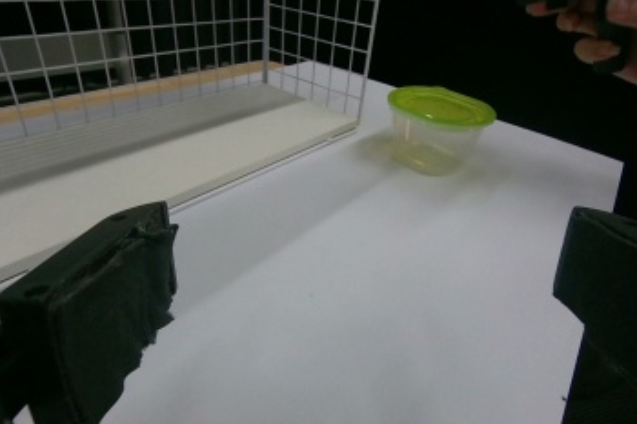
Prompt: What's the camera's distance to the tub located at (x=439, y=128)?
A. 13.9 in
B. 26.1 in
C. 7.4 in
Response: A.

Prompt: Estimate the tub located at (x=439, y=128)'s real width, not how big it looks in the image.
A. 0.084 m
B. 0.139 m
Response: A.

